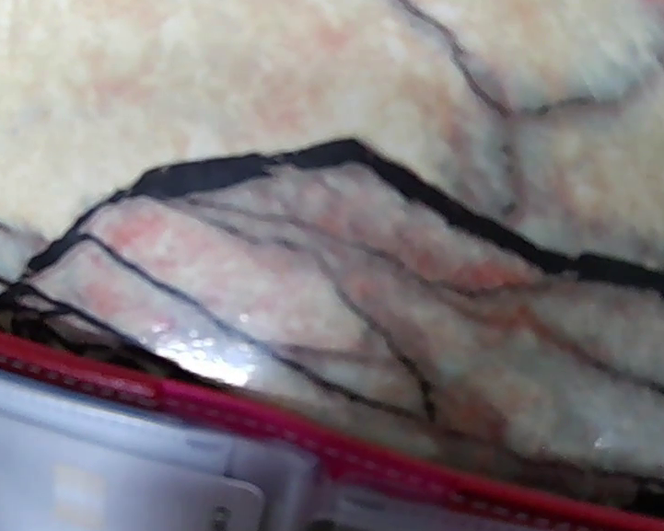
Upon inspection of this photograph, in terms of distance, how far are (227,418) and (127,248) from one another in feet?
0.087

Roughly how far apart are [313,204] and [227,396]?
0.028 meters

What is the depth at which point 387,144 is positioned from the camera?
0.072 m

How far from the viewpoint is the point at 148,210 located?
3.12 inches

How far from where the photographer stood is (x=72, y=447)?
0.078 metres

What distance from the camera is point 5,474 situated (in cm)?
8.1

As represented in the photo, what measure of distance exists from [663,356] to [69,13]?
0.092m

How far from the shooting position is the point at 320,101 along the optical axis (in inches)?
2.84

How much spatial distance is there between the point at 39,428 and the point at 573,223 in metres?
0.076

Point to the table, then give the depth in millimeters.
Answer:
(218,28), 72 millimeters

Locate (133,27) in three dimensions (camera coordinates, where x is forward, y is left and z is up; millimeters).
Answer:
(73, 25, 31)

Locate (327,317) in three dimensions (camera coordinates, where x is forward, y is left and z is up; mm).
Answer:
(78, 1, -7)

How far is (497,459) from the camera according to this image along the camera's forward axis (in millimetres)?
78

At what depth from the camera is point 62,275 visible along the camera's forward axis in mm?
84

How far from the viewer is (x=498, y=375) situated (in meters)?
0.076
